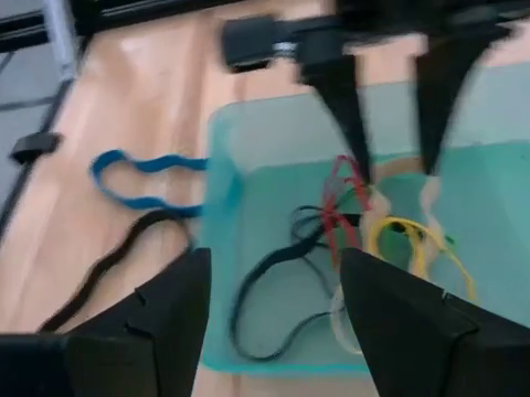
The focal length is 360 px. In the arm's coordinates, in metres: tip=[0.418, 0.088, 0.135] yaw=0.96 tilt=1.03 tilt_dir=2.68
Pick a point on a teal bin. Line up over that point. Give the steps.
Teal bin: at (511, 207)
Going straight down, the gripper lands at: (311, 364)
Error right in the picture ~ 0.148 m
Error up in the picture ~ 0.092 m
Picture right, in the arm's axes = (cos(yaw), sin(yaw)) = (cos(0.96), sin(0.96)) = (0.574, 0.819)
Picture up, in the arm's axes = (-sin(yaw), cos(yaw)) = (-0.819, 0.574)
Move = error right * picture right + error up * picture up = 0.148 * (0.574, 0.819) + 0.092 * (-0.819, 0.574) = (0.010, 0.174) m
Goal = tip + move = (0.418, 0.088) + (0.010, 0.174) = (0.428, 0.262) m
Distance to move = sqrt(0.010**2 + 0.174**2) = 0.174 m
Lined up already (within 0.02 m)? 0.174 >= 0.02, so no
